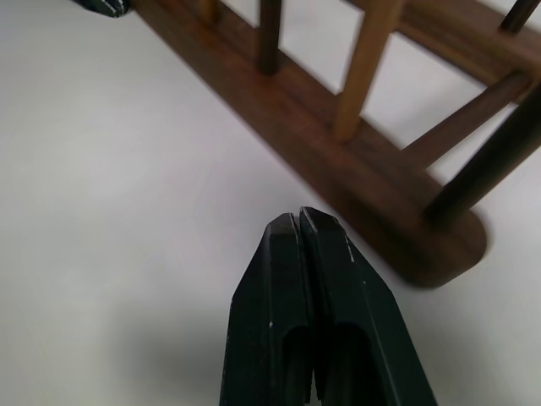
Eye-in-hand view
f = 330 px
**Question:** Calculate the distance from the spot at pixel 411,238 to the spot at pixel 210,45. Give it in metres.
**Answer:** 0.120m.

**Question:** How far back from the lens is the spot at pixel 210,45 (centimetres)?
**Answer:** 15.2cm.

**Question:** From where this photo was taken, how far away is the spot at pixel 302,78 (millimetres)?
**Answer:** 140mm.

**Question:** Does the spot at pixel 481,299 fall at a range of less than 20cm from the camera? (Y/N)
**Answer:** Y.

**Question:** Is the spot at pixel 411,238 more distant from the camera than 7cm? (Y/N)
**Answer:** Y.

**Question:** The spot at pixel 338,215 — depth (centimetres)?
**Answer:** 12.2cm.

